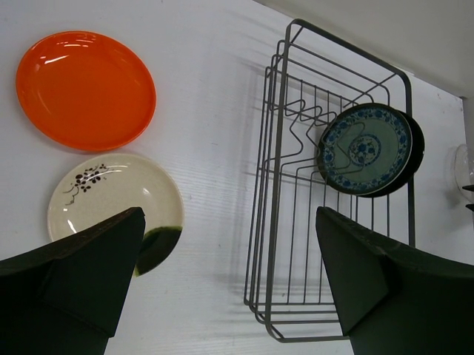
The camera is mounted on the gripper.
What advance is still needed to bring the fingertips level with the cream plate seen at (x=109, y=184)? 14.0 cm
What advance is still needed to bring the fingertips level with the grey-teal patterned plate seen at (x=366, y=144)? 25.2 cm
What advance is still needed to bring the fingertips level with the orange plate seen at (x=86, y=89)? 23.5 cm
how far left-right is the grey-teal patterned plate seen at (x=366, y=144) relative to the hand right 20.9 cm
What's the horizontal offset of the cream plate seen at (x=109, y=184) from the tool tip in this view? left 15.3 cm
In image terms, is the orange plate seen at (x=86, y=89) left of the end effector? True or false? true
